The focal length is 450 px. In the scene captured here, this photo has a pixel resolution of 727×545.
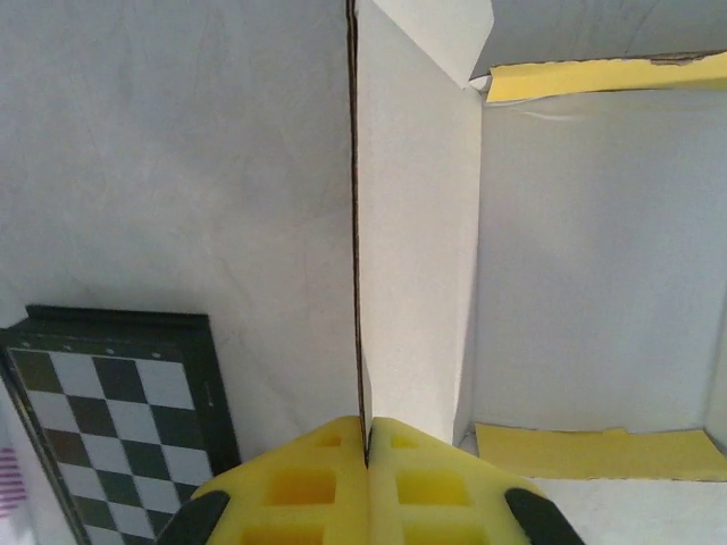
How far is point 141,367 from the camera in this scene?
0.325 metres

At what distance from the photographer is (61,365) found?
1.134 ft

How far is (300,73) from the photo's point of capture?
0.846 feet

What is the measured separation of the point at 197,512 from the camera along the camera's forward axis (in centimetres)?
5.9

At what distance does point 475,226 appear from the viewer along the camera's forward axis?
0.816ft

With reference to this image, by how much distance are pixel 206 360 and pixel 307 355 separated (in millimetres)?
79

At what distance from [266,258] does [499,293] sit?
0.157 meters

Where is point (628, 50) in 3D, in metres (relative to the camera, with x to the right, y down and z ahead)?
(0.133, -0.110, 0.217)

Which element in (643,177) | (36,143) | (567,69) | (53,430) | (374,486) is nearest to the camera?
(374,486)

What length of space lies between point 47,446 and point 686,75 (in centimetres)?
52.4

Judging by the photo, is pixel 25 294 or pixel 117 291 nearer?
pixel 117 291

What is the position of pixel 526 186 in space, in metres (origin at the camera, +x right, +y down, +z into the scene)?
(0.090, -0.047, 0.238)

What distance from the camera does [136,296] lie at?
354mm

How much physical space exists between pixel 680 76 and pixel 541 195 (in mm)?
77

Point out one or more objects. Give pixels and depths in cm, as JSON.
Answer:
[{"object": "chessboard", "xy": [114, 420], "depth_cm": 35.6}, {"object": "box", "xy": [591, 261], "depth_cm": 24.4}]

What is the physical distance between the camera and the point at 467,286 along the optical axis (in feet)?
0.848

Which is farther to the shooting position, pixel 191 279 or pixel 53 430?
pixel 53 430

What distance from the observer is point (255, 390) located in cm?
36.2
